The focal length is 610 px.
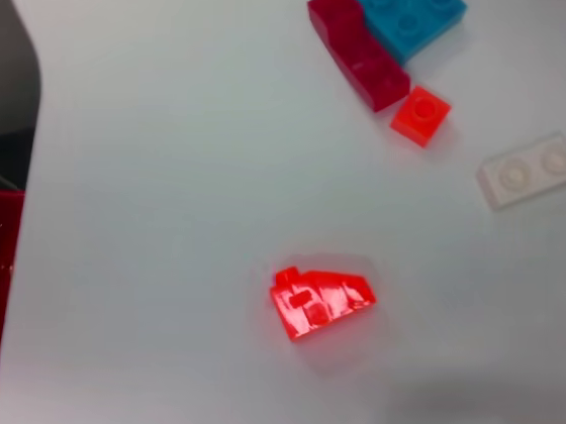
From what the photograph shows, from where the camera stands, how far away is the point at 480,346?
0.21 m

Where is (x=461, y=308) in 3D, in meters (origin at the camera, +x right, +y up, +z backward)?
(0.063, -0.034, -0.217)

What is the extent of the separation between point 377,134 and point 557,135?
0.07 meters

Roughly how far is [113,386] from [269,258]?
0.227 feet

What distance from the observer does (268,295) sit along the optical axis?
219mm

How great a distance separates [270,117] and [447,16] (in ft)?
0.25

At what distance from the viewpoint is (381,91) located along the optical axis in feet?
0.73

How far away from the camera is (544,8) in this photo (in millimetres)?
239

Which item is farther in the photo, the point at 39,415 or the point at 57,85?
the point at 57,85

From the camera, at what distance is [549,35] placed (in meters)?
0.24

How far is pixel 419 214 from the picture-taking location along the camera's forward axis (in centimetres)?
22.4

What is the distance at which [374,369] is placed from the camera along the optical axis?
0.21m

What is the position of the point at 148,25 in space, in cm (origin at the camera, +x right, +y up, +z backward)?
(-5.3, 7.3, -24.1)

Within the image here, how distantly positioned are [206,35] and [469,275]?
134 millimetres

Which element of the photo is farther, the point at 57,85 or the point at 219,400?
the point at 57,85

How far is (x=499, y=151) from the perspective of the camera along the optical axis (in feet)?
0.75

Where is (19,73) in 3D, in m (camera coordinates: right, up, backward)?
(-0.345, 0.182, -0.807)

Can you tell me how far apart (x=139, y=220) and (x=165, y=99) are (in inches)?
1.89

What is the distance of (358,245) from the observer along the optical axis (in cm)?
22.2
